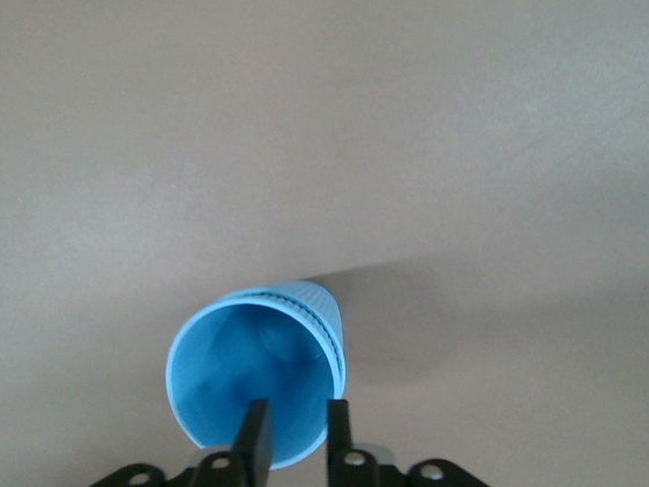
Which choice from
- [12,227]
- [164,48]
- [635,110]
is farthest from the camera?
[12,227]

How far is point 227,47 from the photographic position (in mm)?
311

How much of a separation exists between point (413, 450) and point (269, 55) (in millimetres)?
293

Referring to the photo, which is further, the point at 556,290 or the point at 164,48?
the point at 164,48

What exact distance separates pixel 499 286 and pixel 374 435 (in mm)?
138

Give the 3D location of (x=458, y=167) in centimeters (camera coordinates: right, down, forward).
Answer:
(8.7, -4.9, 29.6)

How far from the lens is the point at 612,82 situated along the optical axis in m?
0.277

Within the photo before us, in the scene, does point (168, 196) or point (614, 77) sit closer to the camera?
point (614, 77)

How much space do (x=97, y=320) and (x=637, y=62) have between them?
40.7 cm

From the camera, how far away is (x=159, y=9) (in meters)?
0.315

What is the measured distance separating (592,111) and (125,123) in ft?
1.024

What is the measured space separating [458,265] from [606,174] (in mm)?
107

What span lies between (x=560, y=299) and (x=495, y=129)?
0.119 metres

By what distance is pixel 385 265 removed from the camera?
30.9 cm

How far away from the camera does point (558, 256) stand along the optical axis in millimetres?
291

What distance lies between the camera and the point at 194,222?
1.068 feet

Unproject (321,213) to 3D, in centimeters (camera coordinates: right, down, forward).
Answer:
(-0.2, -2.0, 31.2)

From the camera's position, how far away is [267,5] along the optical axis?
304 mm

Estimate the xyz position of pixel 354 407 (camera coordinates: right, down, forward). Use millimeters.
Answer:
(21, 118, 322)

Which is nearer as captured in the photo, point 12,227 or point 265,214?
point 265,214

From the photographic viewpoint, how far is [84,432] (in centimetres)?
35.5

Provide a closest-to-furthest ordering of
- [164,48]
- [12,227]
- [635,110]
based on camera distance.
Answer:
[635,110], [164,48], [12,227]

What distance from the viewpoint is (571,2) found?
0.278 m
